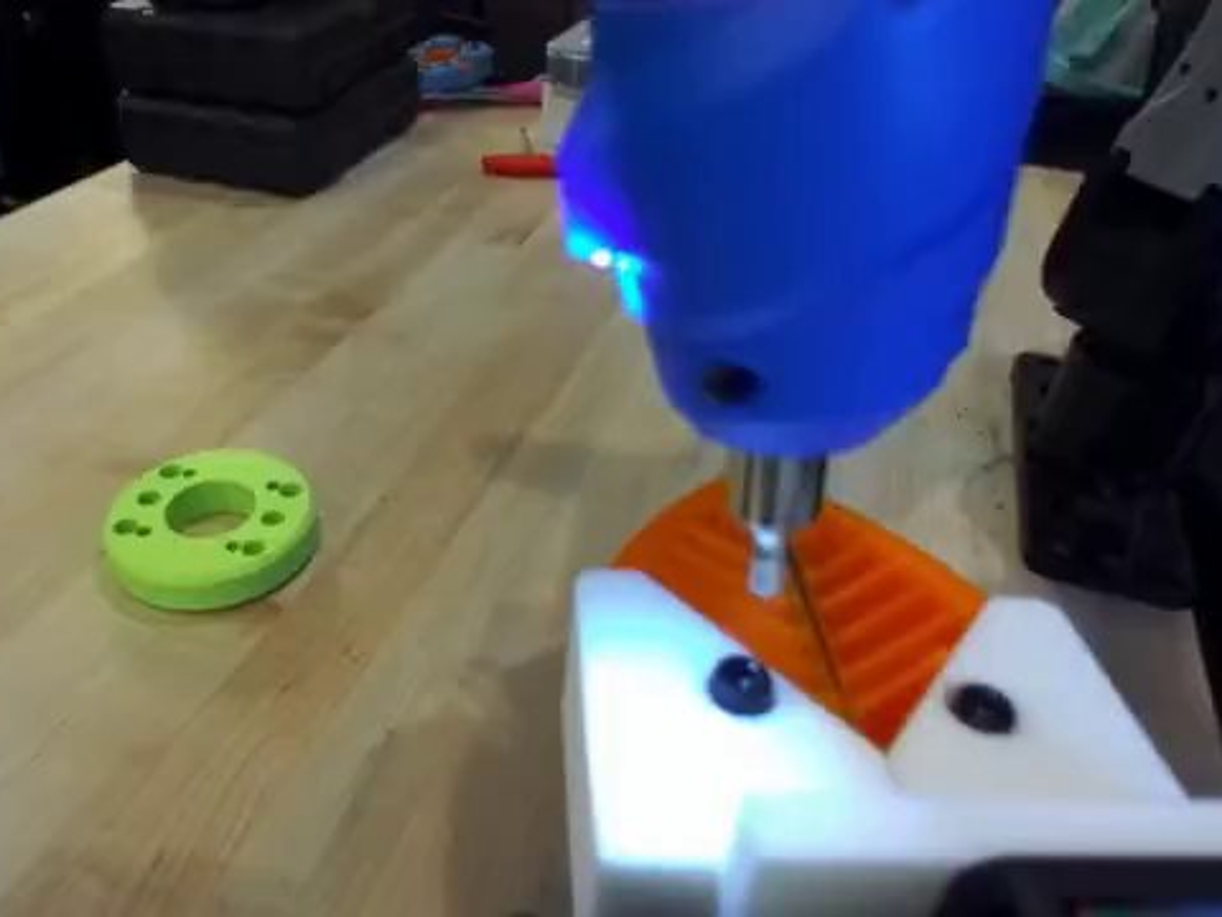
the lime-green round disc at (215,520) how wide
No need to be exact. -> 0.08 meters
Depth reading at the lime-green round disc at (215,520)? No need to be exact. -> 0.42 meters
